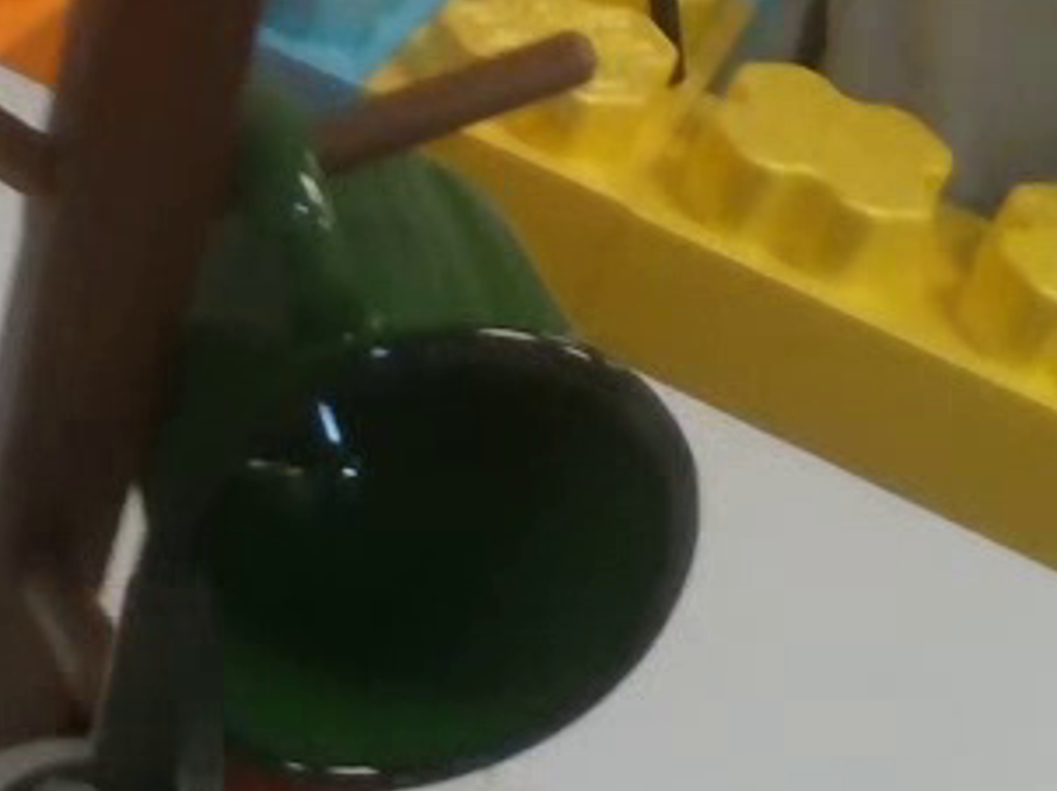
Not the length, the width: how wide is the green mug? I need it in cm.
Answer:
8.5
